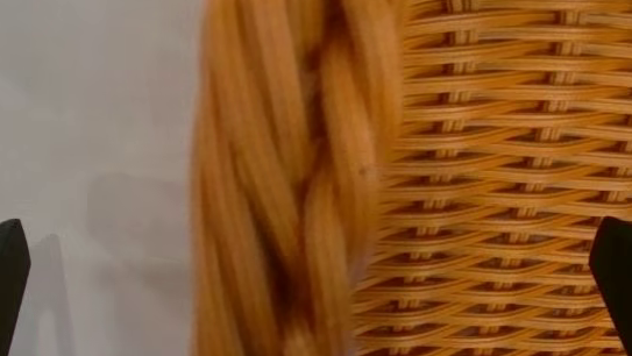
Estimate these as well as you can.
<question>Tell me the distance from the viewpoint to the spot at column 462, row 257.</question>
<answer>16.8 centimetres</answer>
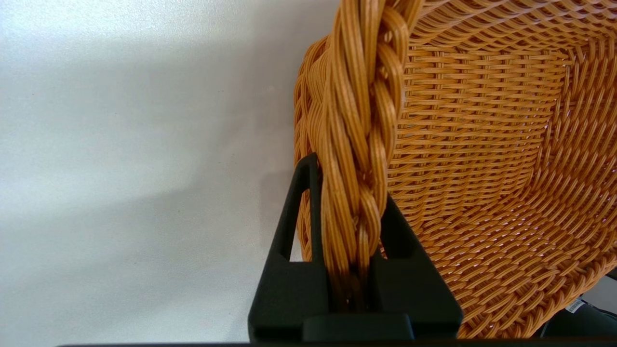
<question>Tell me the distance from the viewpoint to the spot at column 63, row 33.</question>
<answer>11.6 centimetres</answer>
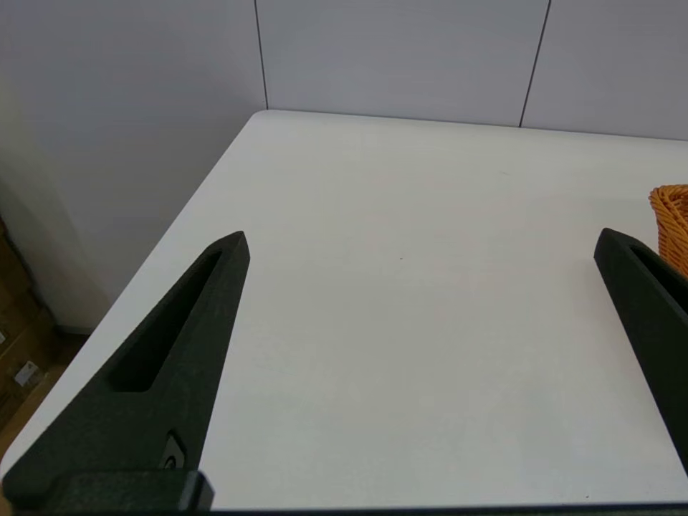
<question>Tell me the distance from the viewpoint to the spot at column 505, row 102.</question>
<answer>65.6 centimetres</answer>
